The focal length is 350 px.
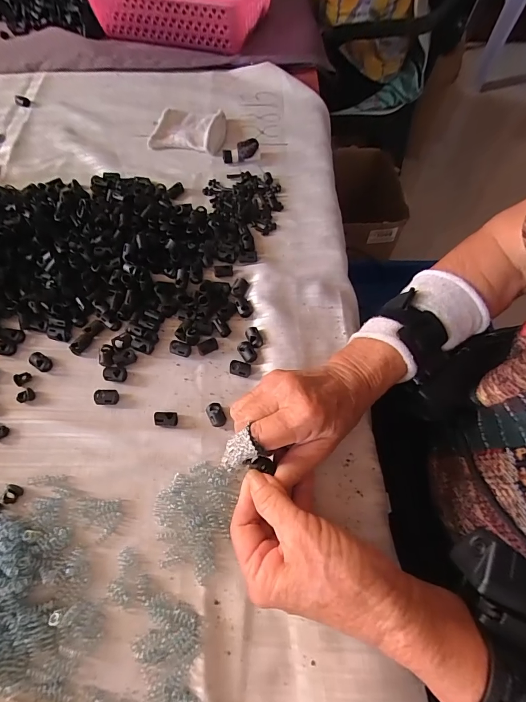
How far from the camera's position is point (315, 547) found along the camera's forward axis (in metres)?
0.198

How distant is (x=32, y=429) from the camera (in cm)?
29.4

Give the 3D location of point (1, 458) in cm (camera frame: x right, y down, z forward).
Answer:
(-22.1, 9.1, 28.2)

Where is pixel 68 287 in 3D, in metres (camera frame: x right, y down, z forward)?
(-0.199, -0.064, 0.347)

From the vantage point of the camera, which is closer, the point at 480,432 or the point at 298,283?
the point at 480,432

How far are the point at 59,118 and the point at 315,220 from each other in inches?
15.39

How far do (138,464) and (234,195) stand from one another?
31.1 centimetres

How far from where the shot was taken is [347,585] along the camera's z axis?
0.188 m

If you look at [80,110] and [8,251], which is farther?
[80,110]

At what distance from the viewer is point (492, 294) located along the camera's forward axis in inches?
11.64

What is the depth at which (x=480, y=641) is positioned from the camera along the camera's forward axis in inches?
7.53

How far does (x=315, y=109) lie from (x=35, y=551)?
0.551 meters

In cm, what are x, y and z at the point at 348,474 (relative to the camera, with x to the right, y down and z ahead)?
(6.8, 10.0, 28.8)

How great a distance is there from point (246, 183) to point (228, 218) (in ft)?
0.185

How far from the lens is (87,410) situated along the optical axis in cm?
30.5

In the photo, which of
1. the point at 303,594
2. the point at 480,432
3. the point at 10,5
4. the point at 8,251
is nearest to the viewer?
the point at 303,594

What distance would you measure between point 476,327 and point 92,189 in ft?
1.403

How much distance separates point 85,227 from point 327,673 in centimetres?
43.1

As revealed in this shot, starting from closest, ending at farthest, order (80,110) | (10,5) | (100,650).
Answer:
(100,650) → (80,110) → (10,5)

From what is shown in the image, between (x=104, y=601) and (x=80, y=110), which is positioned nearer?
(x=104, y=601)

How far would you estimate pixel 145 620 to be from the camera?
0.780 ft

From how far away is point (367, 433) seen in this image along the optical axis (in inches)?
12.25

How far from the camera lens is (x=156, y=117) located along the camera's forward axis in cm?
47.3
